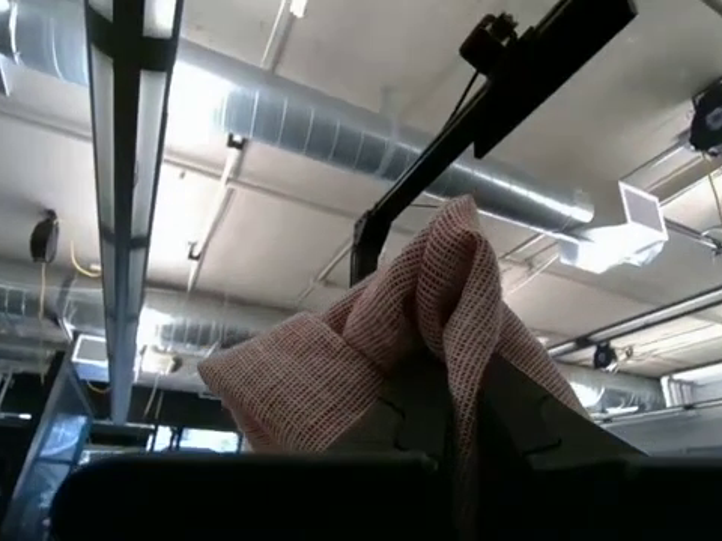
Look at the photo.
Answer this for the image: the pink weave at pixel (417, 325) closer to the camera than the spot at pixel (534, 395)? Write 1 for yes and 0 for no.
0
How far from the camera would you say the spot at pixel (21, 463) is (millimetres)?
Somewhere near 860 mm.
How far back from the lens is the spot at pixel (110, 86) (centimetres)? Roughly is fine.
Somewhere near 151 cm.
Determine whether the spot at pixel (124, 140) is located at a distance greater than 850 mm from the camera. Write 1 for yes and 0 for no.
1
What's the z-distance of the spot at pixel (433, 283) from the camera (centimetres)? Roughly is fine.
The spot at pixel (433, 283) sits about 9 cm away.
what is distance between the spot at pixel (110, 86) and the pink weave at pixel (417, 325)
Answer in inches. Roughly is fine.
67 in or so.
